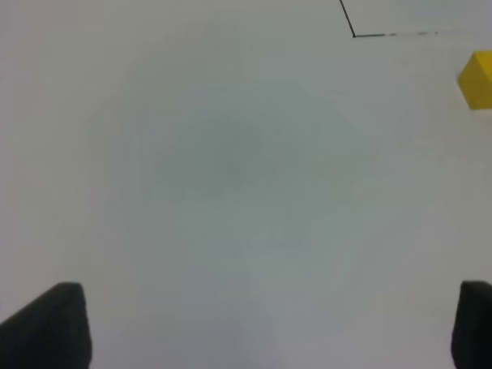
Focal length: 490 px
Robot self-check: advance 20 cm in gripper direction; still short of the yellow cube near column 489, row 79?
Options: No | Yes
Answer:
Yes
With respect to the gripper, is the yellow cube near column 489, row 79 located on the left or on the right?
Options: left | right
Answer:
right
